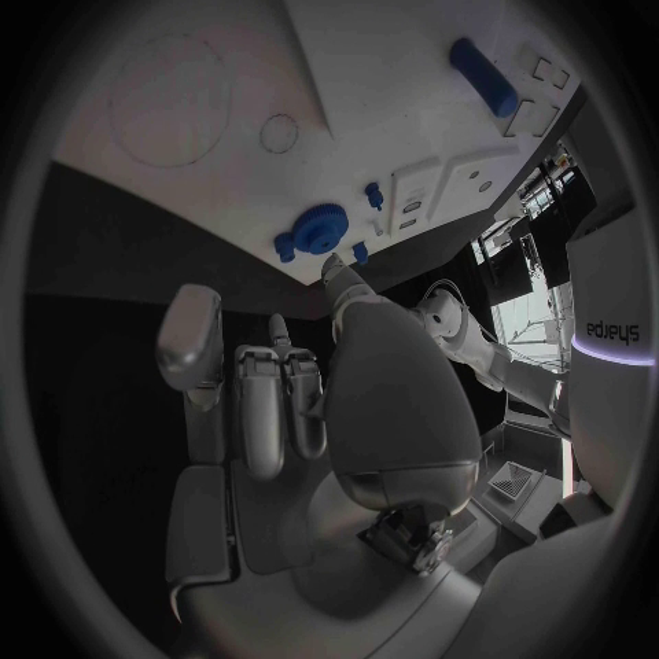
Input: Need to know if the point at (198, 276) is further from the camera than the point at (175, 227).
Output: yes
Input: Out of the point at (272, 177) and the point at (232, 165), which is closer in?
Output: point at (232, 165)
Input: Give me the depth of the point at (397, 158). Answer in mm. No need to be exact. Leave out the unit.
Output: 125
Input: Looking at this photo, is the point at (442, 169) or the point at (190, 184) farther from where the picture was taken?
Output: point at (442, 169)
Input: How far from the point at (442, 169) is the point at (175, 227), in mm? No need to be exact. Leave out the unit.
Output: 257
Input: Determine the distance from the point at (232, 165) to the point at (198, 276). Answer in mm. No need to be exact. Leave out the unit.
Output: 139
